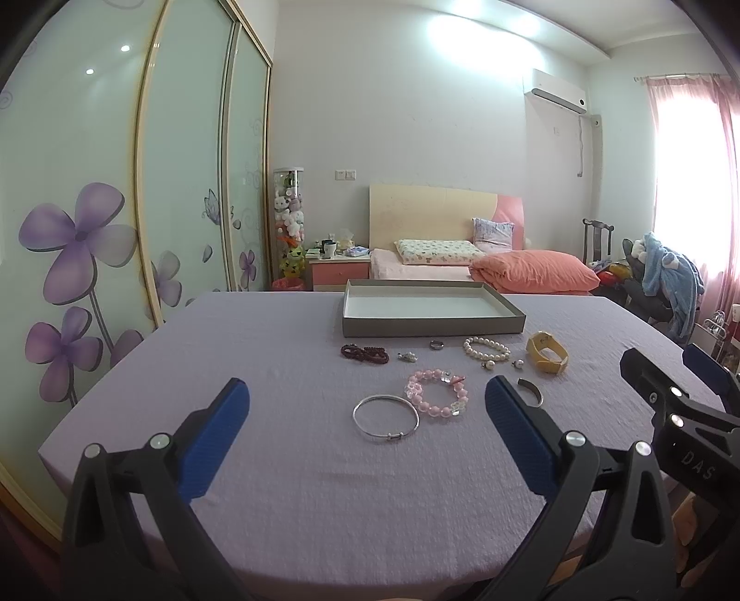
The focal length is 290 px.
Input: Is the shallow grey tray at (435, 325) further away from the camera than the orange quilt at (532, 272)? True or false?
Output: False
Input: I'm trying to figure out if point (494, 478) or point (591, 371) is closer to the camera. Which?
Output: Point (494, 478)
Input: How much more distant from the viewpoint is point (252, 257) than the small charm at (407, 356)?
Output: 1578 mm
Input: Say the depth of point (209, 151).
Output: 1194 mm
Input: Out of point (286, 241) and point (483, 310), which is closer in?
Output: Point (483, 310)
